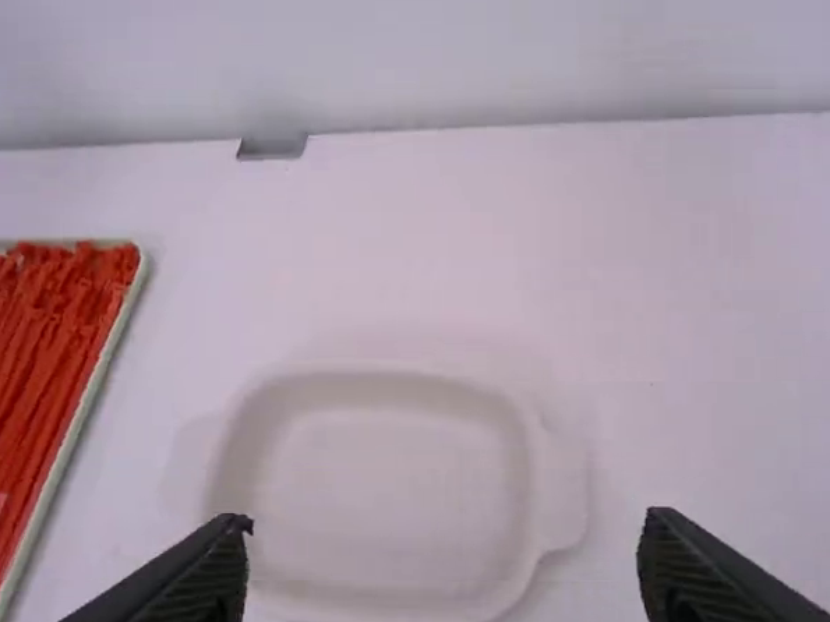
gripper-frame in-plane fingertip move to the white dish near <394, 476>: 0.03 meters left, 0.15 meters down.
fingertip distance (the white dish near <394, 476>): 0.25 meters.
